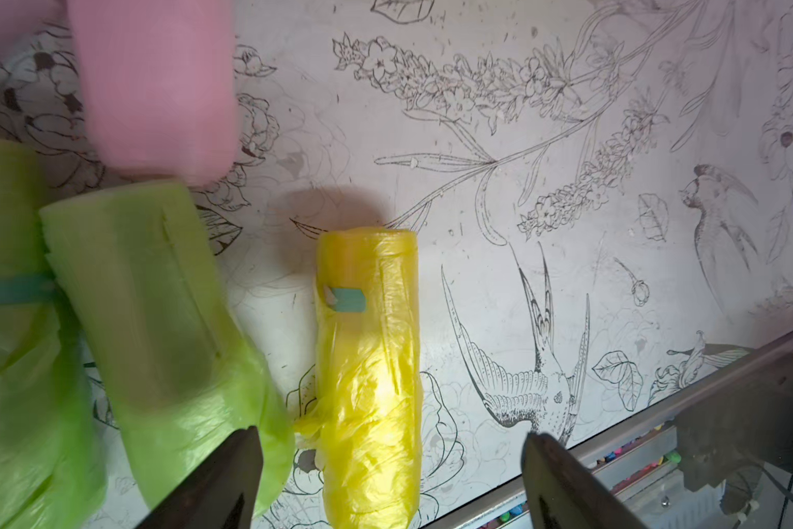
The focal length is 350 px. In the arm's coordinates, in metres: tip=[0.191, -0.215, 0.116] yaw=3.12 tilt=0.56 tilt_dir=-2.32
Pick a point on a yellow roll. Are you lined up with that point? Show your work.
Yellow roll: at (360, 425)
Going straight down, the gripper lands at: (335, 362)
Offset right in the picture ≈ 0.010 m
Offset up in the picture ≈ -0.028 m
Picture right, in the arm's axes = (cos(yaw), sin(yaw)) = (cos(3.12), sin(3.12)) = (-1.000, 0.022)
Picture up, in the arm's axes = (-sin(yaw), cos(yaw)) = (-0.022, -1.000)
Move = offset right × picture right + offset up × picture up = 0.010 × (-1.000, 0.022) + (-0.028) × (-0.022, -1.000) = (-0.009, 0.028) m
New position = tip + move = (0.191, -0.215) + (-0.009, 0.028) = (0.182, -0.187) m
Length of the move = √((-0.009)² + 0.028²) = 0.029 m
Lined up (within 0.02 m)? 0.029 ≥ 0.02, so no
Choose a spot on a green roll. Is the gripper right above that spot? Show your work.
Green roll: at (184, 373)
Going straight down, the gripper lands at: (335, 362)
Offset right in the picture ≈ -0.058 m
Offset up in the picture ≈ 0.007 m, after correcting for the viewing angle (in raw pixels, the point is below the landing spot)
Picture right, in the arm's axes = (cos(yaw), sin(yaw)) = (cos(3.12), sin(3.12)) = (-1.000, 0.022)
Picture up, in the arm's axes = (-sin(yaw), cos(yaw)) = (-0.022, -1.000)
Move = offset right × picture right + offset up × picture up = -0.058 × (-1.000, 0.022) + 0.007 × (-0.022, -1.000) = (0.058, -0.008) m
New position = tip + move = (0.191, -0.215) + (0.058, -0.008) = (0.249, -0.223) m
Length of the move = √(0.058² + (-0.008)²) = 0.059 m
Lined up (within 0.02 m)? 0.059 ≥ 0.02, so no
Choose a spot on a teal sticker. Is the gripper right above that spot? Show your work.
Teal sticker: at (350, 300)
Going straight down, the gripper lands at: (335, 362)
Offset right in the picture ≈ 0.006 m
Offset up in the picture ≈ 0.027 m
Picture right, in the arm's axes = (cos(yaw), sin(yaw)) = (cos(3.12), sin(3.12)) = (-1.000, 0.022)
Picture up, in the arm's axes = (-sin(yaw), cos(yaw)) = (-0.022, -1.000)
Move = offset right × picture right + offset up × picture up = 0.006 × (-1.000, 0.022) + 0.027 × (-0.022, -1.000) = (-0.007, -0.027) m
New position = tip + move = (0.191, -0.215) + (-0.007, -0.027) = (0.184, -0.242) m
Length of the move = √((-0.007)² + (-0.027)²) = 0.028 m
Lined up (within 0.02 m)? 0.028 ≥ 0.02, so no
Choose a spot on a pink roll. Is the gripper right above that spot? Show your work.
Pink roll: at (147, 0)
Going straight down, the gripper lands at: (335, 362)
Offset right in the picture ≈ -0.067 m
Offset up in the picture ≈ 0.132 m
Picture right, in the arm's axes = (cos(yaw), sin(yaw)) = (cos(3.12), sin(3.12)) = (-1.000, 0.022)
Picture up, in the arm's axes = (-sin(yaw), cos(yaw)) = (-0.022, -1.000)
Move = offset right × picture right + offset up × picture up = -0.067 × (-1.000, 0.022) + 0.132 × (-0.022, -1.000) = (0.064, -0.133) m
New position = tip + move = (0.191, -0.215) + (0.064, -0.133) = (0.255, -0.348) m
Length of the move = √(0.064² + (-0.133)²) = 0.148 m
Lined up (within 0.02 m)? 0.148 ≥ 0.02, so no
